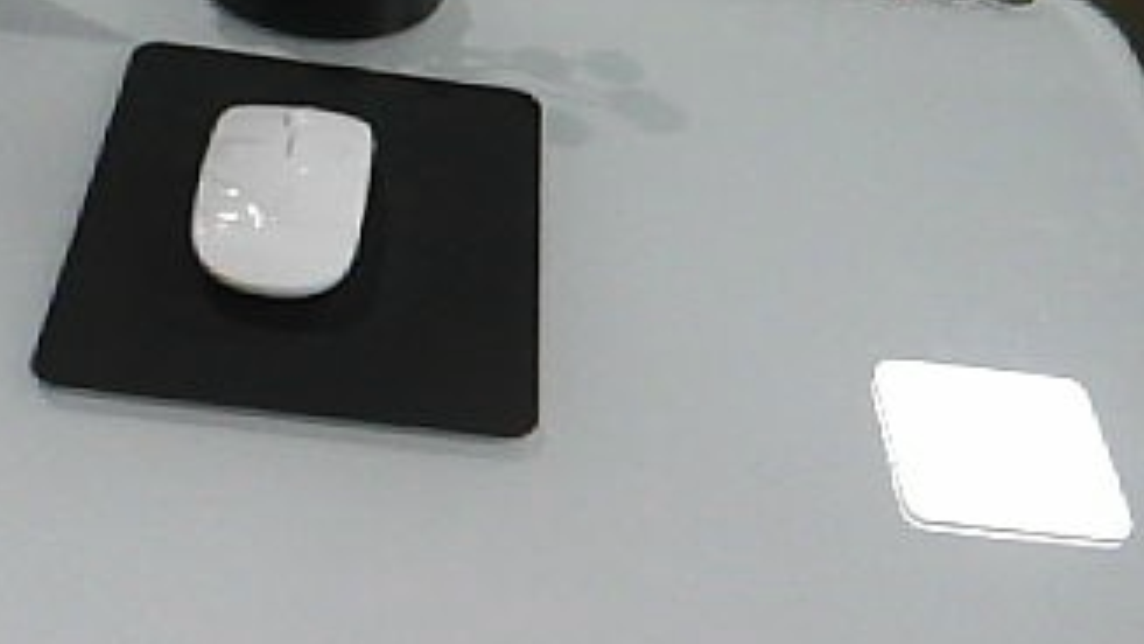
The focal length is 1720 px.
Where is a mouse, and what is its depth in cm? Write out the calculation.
Position in the image: (278, 215)
Endpoints: (196, 184), (362, 214)
Span in pixels = √((362 - 196)² + (214 - 184)²) = 169 px
Physical span ≈ 5.8 cm
Distance from the camera = focal length · physical span / span in pixels = 1720 · 5.8 / 169 = 59.0 cm
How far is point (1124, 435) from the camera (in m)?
0.598
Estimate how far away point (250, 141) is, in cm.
61.3
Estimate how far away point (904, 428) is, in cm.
58.7
